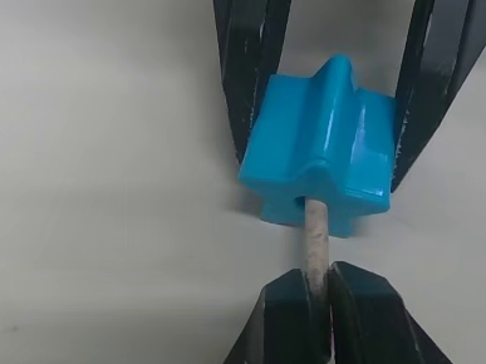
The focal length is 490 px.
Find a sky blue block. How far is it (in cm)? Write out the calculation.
Position in the image: (320, 143)
Edge pixels: (254, 128), (394, 157)
Apparent size = sqrt((394 - 254)^2 + (157 - 128)^2) = 143 px
True size: about 3.2 cm
Distance from the camera = focal length * true size / apparent size = 490 * 3.2 / 143 = 11.0 cm
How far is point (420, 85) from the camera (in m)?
0.102
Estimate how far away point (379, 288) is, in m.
0.083
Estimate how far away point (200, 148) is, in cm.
12.7
